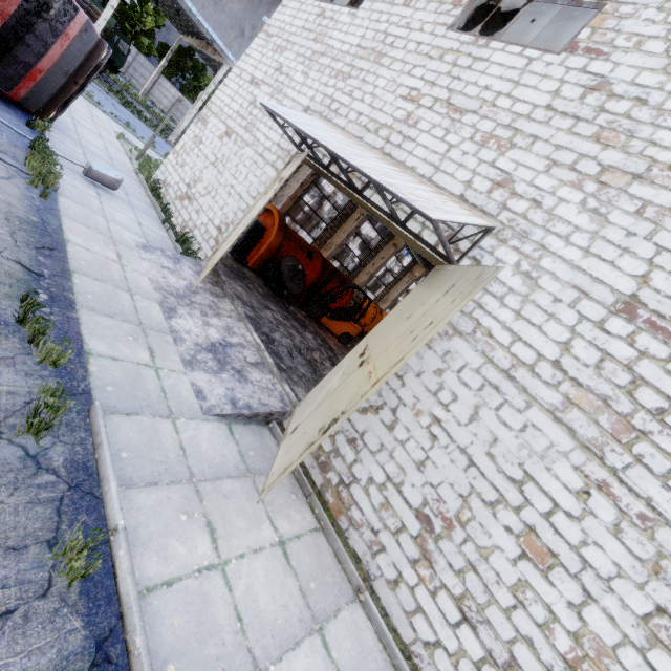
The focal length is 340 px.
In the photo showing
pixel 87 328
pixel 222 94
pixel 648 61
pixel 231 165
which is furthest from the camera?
pixel 222 94

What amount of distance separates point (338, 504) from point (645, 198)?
6.56m

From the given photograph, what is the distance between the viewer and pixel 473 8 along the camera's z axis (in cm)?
751

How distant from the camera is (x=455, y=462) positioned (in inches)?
197

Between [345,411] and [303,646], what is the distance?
250 centimetres

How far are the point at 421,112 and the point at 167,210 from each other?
8752mm

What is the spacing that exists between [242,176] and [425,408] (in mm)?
8636

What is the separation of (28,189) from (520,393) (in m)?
9.44

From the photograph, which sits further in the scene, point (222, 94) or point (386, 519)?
point (222, 94)

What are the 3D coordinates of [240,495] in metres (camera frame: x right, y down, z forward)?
(-1.28, 2.17, 4.54)

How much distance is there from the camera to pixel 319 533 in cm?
513

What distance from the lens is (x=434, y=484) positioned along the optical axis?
5.07 meters

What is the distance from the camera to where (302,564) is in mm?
4426

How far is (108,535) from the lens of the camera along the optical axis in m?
3.02

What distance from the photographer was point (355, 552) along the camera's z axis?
5.38m

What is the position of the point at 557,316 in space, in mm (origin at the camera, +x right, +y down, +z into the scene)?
(3222, -282, 4875)

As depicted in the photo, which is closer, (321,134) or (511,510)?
(511,510)

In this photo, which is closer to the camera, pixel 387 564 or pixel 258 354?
pixel 387 564

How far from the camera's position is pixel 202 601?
10.5 feet

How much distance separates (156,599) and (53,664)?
80cm

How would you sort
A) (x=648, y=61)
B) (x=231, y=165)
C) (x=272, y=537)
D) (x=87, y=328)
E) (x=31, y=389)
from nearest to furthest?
(x=31, y=389) < (x=272, y=537) < (x=87, y=328) < (x=648, y=61) < (x=231, y=165)

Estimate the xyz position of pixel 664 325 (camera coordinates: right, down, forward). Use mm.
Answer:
(4160, -126, 4246)

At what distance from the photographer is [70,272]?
5.48 m
